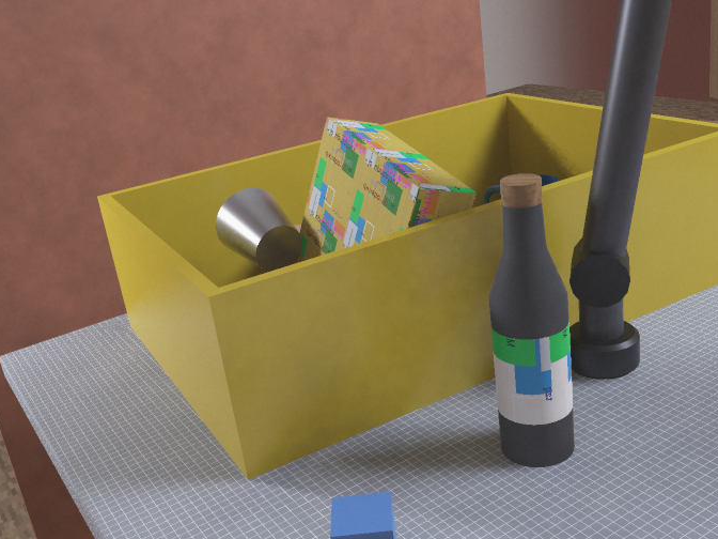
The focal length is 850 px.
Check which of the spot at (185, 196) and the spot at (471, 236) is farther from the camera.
spot at (185, 196)
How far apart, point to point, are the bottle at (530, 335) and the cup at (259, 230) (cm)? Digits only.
37.1
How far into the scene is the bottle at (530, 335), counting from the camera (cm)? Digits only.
63.5
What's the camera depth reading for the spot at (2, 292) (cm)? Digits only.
128.5
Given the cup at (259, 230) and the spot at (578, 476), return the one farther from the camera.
cup at (259, 230)
